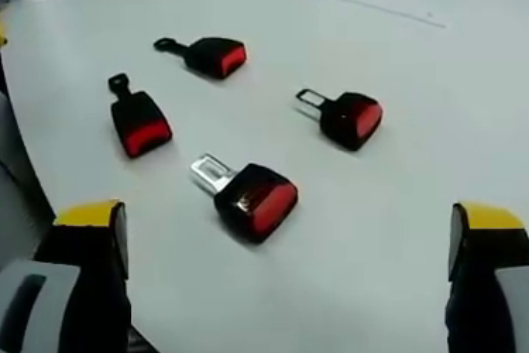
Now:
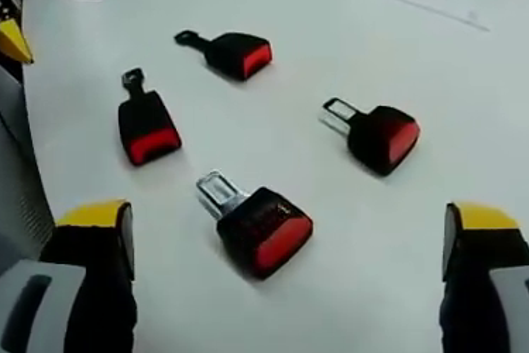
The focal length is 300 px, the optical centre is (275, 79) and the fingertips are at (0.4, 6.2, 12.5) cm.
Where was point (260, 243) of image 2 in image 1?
[253, 212]
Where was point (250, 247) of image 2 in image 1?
[245, 216]
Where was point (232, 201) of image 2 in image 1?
[224, 177]
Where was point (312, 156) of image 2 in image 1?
[289, 137]
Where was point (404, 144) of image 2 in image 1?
[369, 123]
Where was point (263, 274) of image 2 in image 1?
[258, 238]
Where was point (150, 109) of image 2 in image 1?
[140, 107]
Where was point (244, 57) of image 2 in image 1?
[222, 58]
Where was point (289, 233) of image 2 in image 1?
[278, 200]
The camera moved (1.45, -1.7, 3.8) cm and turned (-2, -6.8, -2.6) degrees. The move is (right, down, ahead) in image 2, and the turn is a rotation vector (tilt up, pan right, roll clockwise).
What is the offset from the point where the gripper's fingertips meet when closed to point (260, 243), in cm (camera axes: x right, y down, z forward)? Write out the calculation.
Match in image 1: (253, 212)
Lens distortion: too large to triangulate
Estimated depth ≈ 16.4 cm
Right of the camera ≈ -0.9 cm
Down from the camera ≈ 10.1 cm
Offset = (right, down, depth) − fingertips = (-0.9, 10.1, 16.4) − (0.4, 6.2, 12.5) = (-1.3, 3.9, 3.9) cm
Would the fingertips close on that exact spot? no
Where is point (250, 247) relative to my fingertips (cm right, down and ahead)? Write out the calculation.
Match in image 1: (245, 216)
Lens distortion: too large to triangulate
Estimated depth ≈ 16.4 cm
Right of the camera ≈ -1.6 cm
Down from the camera ≈ 10.4 cm
Offset = (right, down, depth) − fingertips = (-1.6, 10.4, 16.4) − (0.4, 6.2, 12.5) = (-2.0, 4.2, 3.9) cm
Would the fingertips close on that exact spot? no
